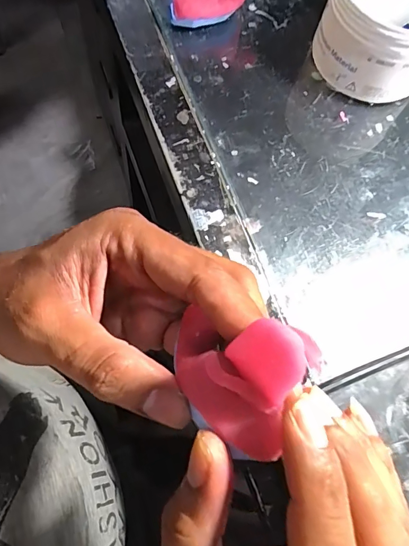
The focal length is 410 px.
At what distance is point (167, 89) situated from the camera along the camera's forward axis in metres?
0.305

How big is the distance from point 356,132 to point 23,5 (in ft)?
4.522

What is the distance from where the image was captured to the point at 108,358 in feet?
0.439

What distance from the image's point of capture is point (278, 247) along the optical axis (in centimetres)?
26.8

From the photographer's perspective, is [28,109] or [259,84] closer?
[259,84]

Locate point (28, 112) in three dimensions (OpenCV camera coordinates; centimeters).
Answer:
(-53.4, -48.3, 122.7)

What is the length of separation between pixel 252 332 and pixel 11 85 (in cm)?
146.1

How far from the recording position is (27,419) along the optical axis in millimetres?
265

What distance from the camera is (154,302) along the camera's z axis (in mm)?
181

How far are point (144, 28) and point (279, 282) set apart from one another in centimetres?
22.5

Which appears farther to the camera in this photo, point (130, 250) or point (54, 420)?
point (54, 420)

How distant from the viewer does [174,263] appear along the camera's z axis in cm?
14.6

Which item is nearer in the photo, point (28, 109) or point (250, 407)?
point (250, 407)

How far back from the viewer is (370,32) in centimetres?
26.6

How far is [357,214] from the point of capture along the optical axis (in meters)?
0.281

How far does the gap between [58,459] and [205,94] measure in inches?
11.01

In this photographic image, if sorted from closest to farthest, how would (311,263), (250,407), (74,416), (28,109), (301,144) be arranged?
(250,407)
(311,263)
(301,144)
(74,416)
(28,109)

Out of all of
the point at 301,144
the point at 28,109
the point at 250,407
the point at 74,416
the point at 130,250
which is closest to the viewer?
the point at 250,407

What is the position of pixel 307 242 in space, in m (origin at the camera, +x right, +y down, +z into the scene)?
(0.066, -0.019, 0.271)

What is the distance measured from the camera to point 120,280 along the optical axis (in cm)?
16.9

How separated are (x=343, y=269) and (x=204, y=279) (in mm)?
153

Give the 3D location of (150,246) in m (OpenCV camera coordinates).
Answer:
(-0.021, -0.010, 0.151)

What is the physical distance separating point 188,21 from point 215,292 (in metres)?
0.260
